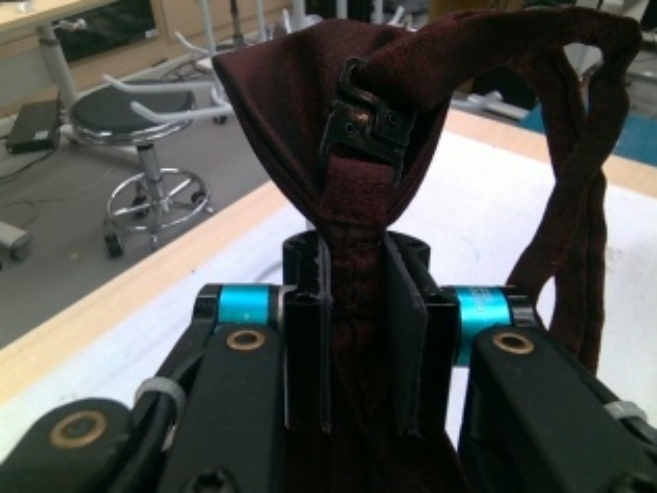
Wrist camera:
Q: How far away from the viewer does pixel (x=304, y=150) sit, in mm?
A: 104
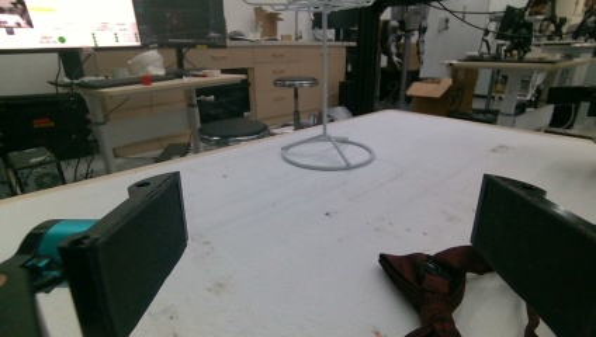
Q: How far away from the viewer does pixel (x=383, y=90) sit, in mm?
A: 3549
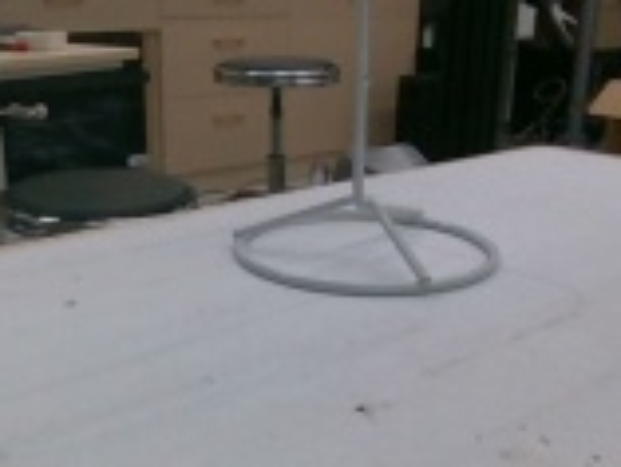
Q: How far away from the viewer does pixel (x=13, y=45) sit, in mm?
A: 1761
